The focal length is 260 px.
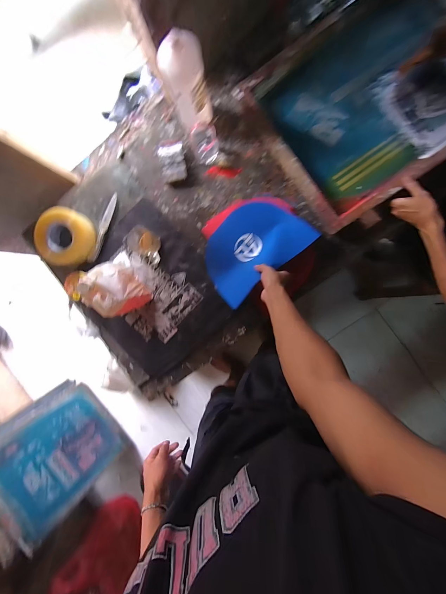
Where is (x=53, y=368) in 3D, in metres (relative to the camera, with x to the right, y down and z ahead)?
(-1.007, 0.428, 1.529)

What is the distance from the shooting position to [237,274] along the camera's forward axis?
73.5 centimetres

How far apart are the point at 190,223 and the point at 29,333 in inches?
54.97

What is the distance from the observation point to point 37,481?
110.0 cm

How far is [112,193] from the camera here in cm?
74.8

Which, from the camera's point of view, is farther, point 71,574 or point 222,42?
point 71,574

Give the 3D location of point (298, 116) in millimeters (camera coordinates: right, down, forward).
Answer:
(204, -492, 698)

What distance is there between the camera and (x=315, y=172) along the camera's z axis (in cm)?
70.3

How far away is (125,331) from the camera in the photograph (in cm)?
77.1

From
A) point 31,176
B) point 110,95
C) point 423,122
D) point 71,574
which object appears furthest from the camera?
point 110,95

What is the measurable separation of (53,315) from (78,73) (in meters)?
1.459

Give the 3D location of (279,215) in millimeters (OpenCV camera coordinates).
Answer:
(156, -225, 707)

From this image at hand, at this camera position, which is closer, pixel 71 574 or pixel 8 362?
pixel 71 574

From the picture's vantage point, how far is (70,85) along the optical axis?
1568mm

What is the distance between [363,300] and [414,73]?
988 mm

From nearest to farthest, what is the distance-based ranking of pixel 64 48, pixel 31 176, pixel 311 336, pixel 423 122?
1. pixel 311 336
2. pixel 423 122
3. pixel 31 176
4. pixel 64 48

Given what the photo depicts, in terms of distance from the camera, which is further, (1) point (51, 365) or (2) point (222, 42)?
(1) point (51, 365)

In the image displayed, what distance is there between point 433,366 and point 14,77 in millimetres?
2668

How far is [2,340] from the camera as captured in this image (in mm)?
1486

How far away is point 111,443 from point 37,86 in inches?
81.91

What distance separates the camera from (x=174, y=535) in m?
0.240

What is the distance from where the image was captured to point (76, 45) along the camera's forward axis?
4.674 feet

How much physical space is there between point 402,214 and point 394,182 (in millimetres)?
89
